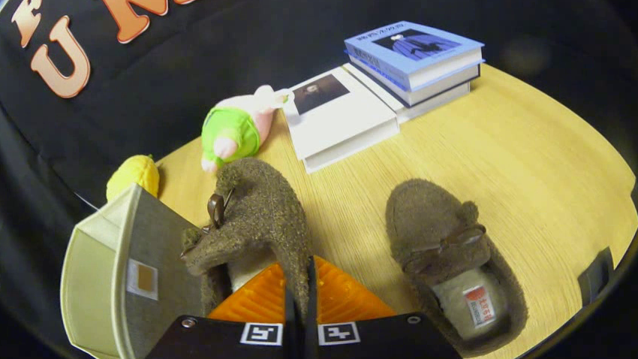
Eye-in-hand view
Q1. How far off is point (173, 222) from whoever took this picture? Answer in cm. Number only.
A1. 23.8

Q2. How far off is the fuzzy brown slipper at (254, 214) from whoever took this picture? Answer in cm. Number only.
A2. 15.0

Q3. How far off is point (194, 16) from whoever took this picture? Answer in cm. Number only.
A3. 45.2

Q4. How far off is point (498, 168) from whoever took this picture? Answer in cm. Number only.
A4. 25.5

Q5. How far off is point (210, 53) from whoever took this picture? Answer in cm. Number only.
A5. 55.3

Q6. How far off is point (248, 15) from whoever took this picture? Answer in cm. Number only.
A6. 49.6

